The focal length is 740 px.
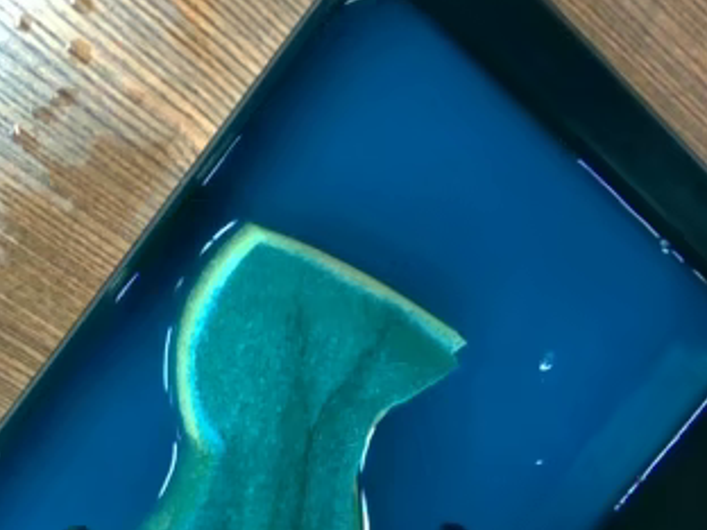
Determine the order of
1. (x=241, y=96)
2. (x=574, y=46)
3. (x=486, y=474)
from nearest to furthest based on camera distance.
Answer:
(x=574, y=46)
(x=241, y=96)
(x=486, y=474)

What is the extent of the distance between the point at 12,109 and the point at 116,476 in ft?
0.346

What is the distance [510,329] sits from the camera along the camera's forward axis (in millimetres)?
231

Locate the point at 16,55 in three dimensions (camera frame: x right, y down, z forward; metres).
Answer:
(-0.088, -0.055, 0.185)

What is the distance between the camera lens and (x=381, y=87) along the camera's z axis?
0.209 meters

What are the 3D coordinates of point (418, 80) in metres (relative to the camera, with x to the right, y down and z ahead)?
(0.017, -0.051, 0.211)

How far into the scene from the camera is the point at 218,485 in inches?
7.38

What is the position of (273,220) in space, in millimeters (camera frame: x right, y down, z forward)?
(-23, -12, 207)

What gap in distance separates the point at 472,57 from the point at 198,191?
8.5cm

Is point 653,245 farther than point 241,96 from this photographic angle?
Yes

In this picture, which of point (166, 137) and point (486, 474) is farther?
point (486, 474)

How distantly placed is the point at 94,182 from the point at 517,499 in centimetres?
16.5

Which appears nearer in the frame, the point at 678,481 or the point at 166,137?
the point at 166,137

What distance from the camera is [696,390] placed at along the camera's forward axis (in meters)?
0.252

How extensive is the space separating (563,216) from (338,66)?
0.081 metres

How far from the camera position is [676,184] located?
0.207 metres

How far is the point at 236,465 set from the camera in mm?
187

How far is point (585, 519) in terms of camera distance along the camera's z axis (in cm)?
25.0

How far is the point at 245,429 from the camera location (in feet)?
0.610

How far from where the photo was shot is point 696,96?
24.2 cm

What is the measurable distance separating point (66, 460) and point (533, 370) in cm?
14.3

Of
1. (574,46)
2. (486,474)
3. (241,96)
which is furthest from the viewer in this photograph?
(486,474)
